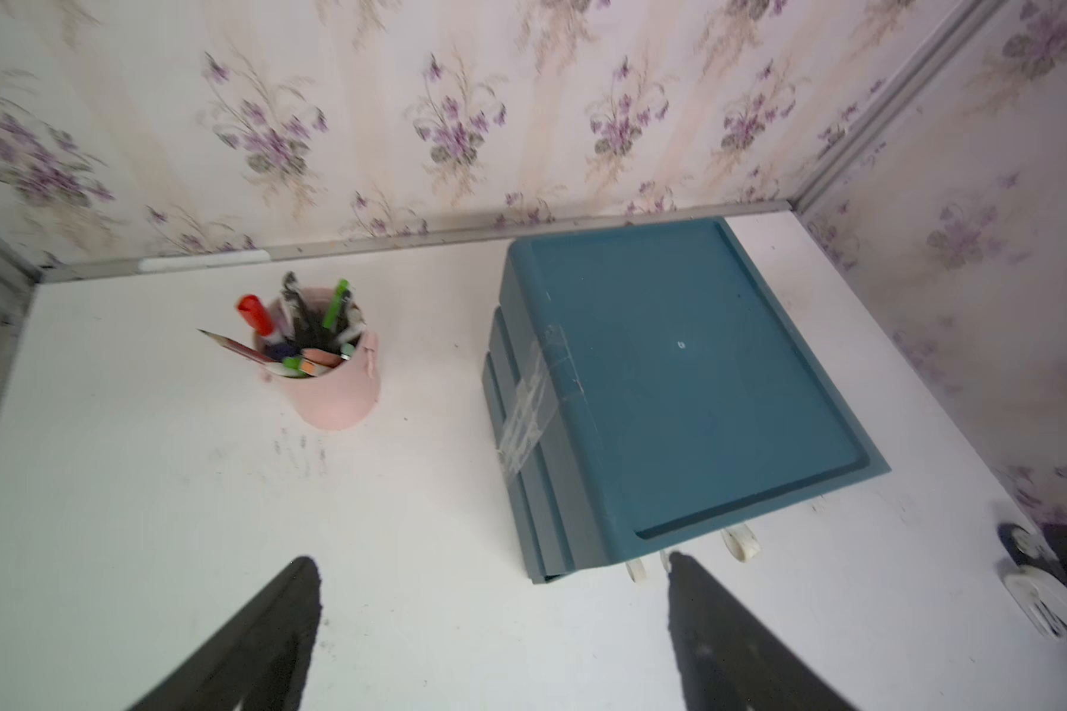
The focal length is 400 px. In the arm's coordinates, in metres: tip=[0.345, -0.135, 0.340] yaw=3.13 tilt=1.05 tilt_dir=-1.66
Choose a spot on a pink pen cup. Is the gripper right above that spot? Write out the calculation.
Pink pen cup: pixel (334, 389)
Where the gripper would land: (455, 612)
Offset right in the image ≈ -0.123 m
Offset up in the image ≈ 0.162 m
Image right, in the arm's axes = (cos(yaw), sin(yaw)) = (cos(3.13), sin(3.13)) = (-1.000, 0.012)
Image up, in the arm's axes = (-sin(yaw), cos(yaw)) = (-0.012, -1.000)
Move = offset right × image right + offset up × image up = -0.123 × (-1.000, 0.012) + 0.162 × (-0.012, -1.000) = (0.121, -0.163) m
Goal = tip + move = (0.345, -0.135) + (0.121, -0.163) = (0.466, -0.298) m
Length of the move = √(0.121² + (-0.163)²) = 0.203 m
Lined up (within 0.02 m)? 0.203 ≥ 0.02, so no
